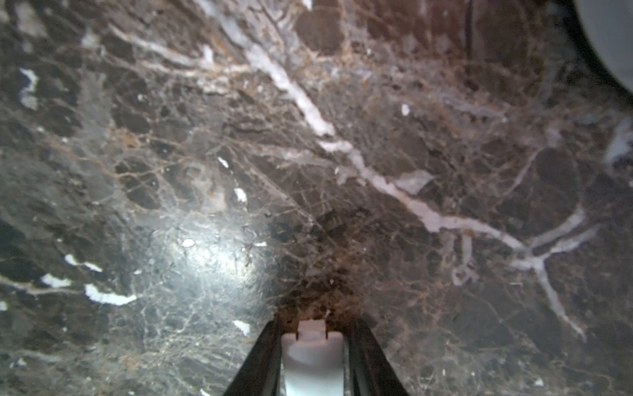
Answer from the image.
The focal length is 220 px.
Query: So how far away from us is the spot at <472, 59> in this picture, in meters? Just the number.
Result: 0.075
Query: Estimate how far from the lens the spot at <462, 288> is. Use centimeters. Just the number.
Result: 9.3
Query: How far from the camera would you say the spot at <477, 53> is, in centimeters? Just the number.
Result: 7.5
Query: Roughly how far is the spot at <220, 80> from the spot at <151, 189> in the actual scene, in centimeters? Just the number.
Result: 4.7
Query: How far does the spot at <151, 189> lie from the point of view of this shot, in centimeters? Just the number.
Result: 8.5
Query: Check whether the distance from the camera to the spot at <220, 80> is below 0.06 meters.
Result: no
